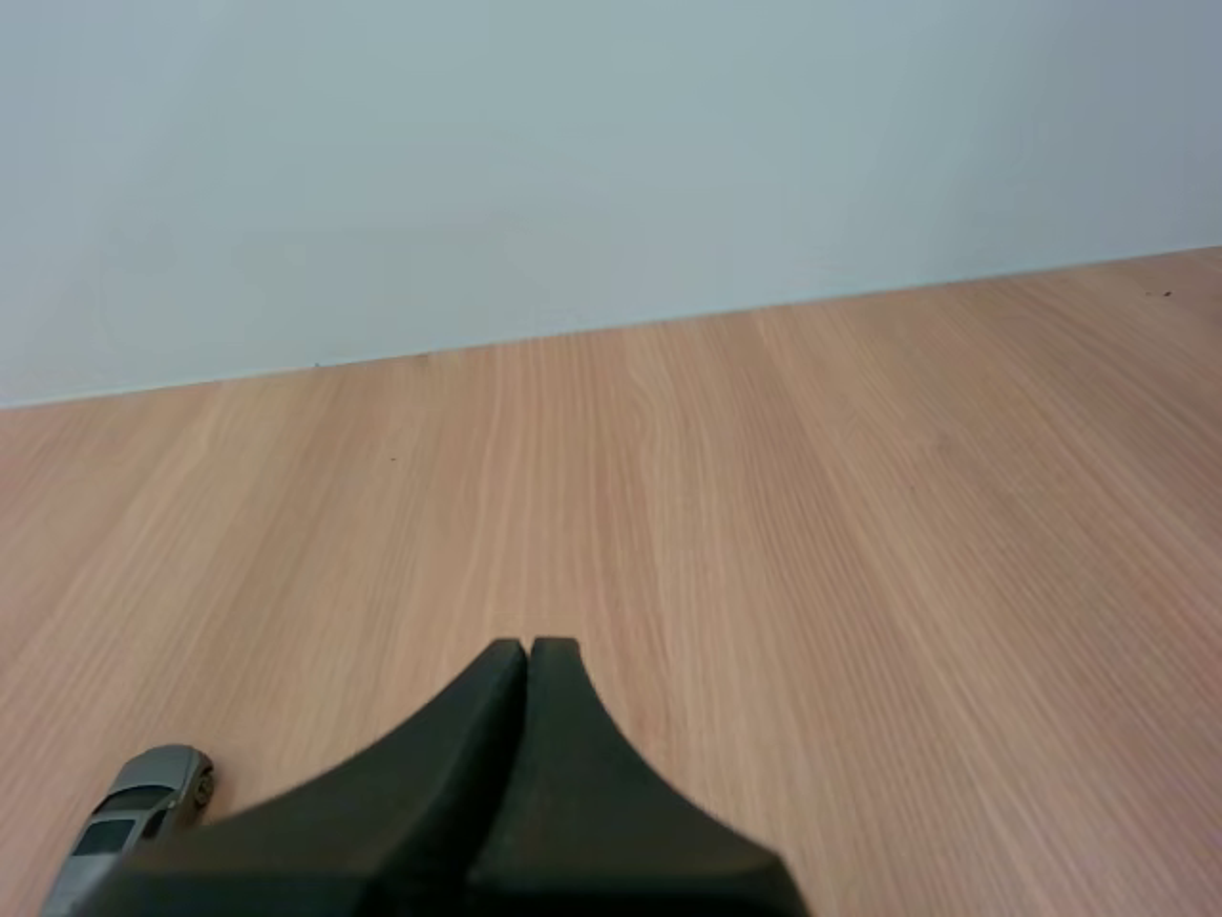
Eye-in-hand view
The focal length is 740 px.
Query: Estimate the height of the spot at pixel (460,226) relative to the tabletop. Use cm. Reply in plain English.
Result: Relative to the tabletop, the height of the spot at pixel (460,226) is 7.9 cm.
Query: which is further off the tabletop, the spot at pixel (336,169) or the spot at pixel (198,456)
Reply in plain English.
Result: The one that's higher is the spot at pixel (336,169).
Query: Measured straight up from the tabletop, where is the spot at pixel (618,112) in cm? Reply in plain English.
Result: The spot at pixel (618,112) is 12.9 cm above the tabletop.
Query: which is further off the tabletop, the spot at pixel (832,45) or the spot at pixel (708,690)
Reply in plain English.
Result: Of the spot at pixel (832,45) and the spot at pixel (708,690), the spot at pixel (832,45) is higher.
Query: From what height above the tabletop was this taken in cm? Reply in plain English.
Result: The camera is 21.2 cm above the tabletop.
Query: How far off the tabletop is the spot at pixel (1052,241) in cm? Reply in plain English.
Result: Relative to the tabletop, the height of the spot at pixel (1052,241) is 1.9 cm.
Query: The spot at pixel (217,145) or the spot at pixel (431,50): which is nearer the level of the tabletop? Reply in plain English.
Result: The one that's lower is the spot at pixel (217,145).
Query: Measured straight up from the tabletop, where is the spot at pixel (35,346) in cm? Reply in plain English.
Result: Measured up from the tabletop, the spot at pixel (35,346) is at 4.2 cm.
